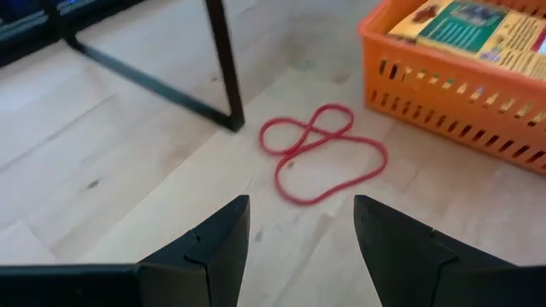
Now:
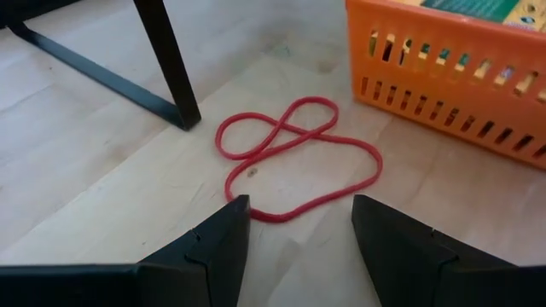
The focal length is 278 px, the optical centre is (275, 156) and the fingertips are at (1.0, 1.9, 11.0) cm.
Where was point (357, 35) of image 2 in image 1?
[369, 60]
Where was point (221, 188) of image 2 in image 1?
[269, 179]
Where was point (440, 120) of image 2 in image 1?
[432, 123]
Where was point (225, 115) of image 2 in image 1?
[264, 119]
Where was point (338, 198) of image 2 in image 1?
[355, 184]
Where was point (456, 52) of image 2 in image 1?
[444, 77]
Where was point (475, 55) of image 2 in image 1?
[457, 80]
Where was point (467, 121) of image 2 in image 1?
[451, 124]
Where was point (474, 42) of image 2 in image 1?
[457, 72]
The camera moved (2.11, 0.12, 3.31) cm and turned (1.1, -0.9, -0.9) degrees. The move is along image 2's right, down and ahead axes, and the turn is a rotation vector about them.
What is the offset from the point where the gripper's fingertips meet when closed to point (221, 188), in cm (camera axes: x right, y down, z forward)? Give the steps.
In image 1: (269, 179)
Lens distortion: small
Without the rotation = (269, 179) rotated by (-1.1, 0.9, 0.9) degrees = (273, 184)
Parallax in x = 273 - 221 = 52 px
Pixels from centre = 273 - 275 = -2 px
Depth = (focal length × move right - pixels from centre × move ahead) / parallax = (278 × 2.11 - (-2) × 3.31) / 52 = (586.58 - (-6.62)) / 52 = 593.2 / 52 = 11.4 cm
Right of the camera = (x - centre x) × depth / focal length = (221 - 275) × 11.4 / 278 = -2.2 cm
Down from the camera = (y - centre y) × depth / focal length = (188 - 156) × 11.4 / 278 = 1.3 cm
Offset = (right, down, depth) - fingertips = (-2.2, 1.3, 11.4) - (1.0, 1.9, 11.0) = (-3.2, -0.6, 0.4) cm
Between the fingers? maybe
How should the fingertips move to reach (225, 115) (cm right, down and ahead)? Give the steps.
In image 1: (264, 119)
Lens distortion: small
Without the rotation = (264, 119) rotated by (-1.1, 0.9, 0.9) degrees = (269, 124)
Parallax in x = 269 - 225 = 44 px
Pixels from centre = 269 - 275 = -6 px
Depth = (focal length × move right - pixels from centre × move ahead) / parallax = (278 × 2.11 - (-6) × 3.31) / 44 = (586.58 - (-19.86)) / 44 = 606.44 / 44 = 13.8 cm
Right of the camera = (x - centre x) × depth / focal length = (225 - 275) × 13.8 / 278 = -2.5 cm
Down from the camera = (y - centre y) × depth / focal length = (115 - 156) × 13.8 / 278 = -2.0 cm
Offset = (right, down, depth) - fingertips = (-2.5, -2.0, 13.8) - (1.0, 1.9, 11.0) = (-3.5, -3.9, 2.8) cm
Between the fingers? no
